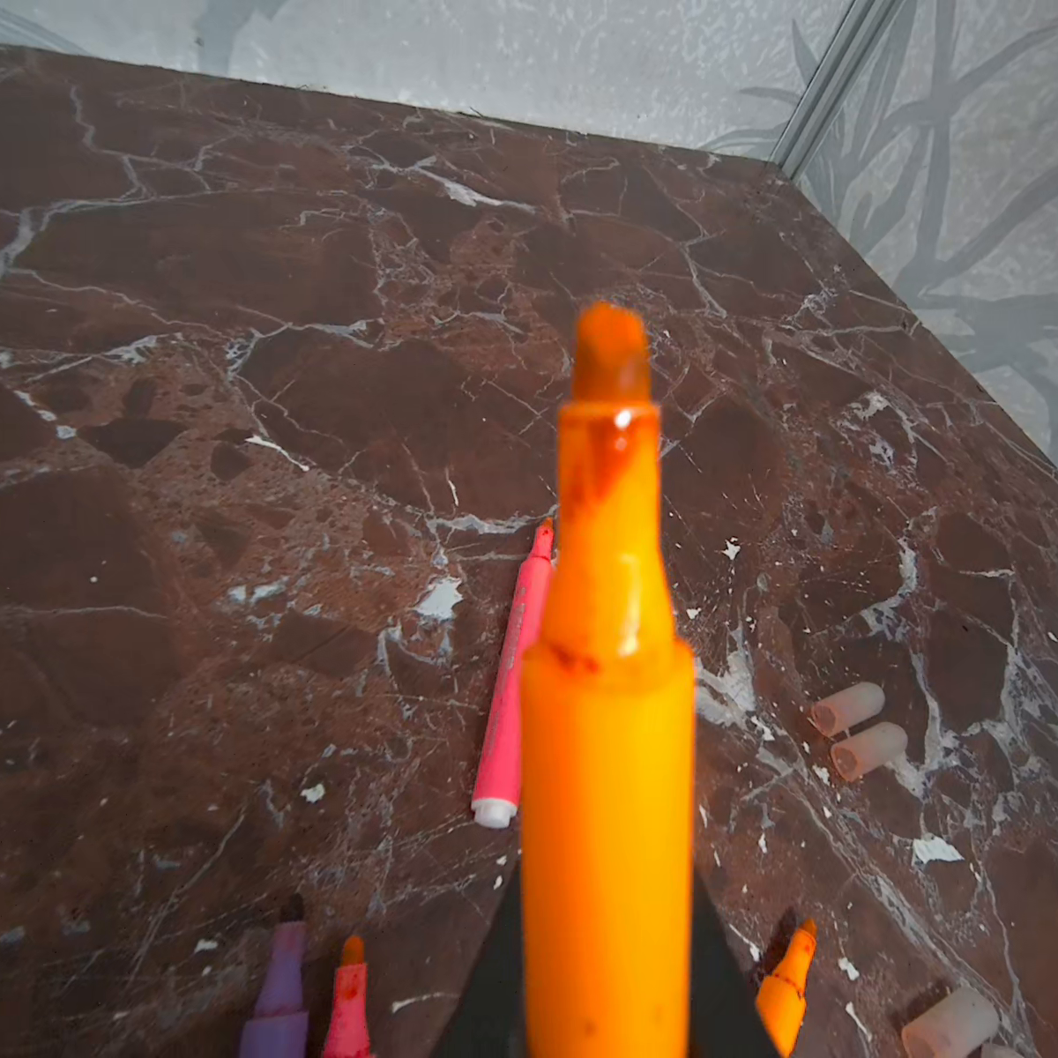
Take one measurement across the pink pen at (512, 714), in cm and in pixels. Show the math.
Physical span ≈ 12.0 cm
Edge pixels: (490, 827), (550, 522)
Span in the image = √((550 - 490)² + (827 - 522)²) = 311 px
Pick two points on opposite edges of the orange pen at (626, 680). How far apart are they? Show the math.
Physical span ≈ 1.6 cm
Edge pixels: (521, 680), (693, 680)
Span in the image = 693 - 521 = 172 px
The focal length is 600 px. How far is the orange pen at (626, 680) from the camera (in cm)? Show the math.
Depth = focal length · physical span / span in the image = 600 · 1.6 / 172 = 5.6 cm
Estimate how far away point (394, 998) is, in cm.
17.1
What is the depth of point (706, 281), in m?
0.474
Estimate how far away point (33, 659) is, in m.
0.182
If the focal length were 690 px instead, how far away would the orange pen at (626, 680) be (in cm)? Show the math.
Depth = focal length · physical span / span in the image = 690 · 1.6 / 172 = 6.4 cm
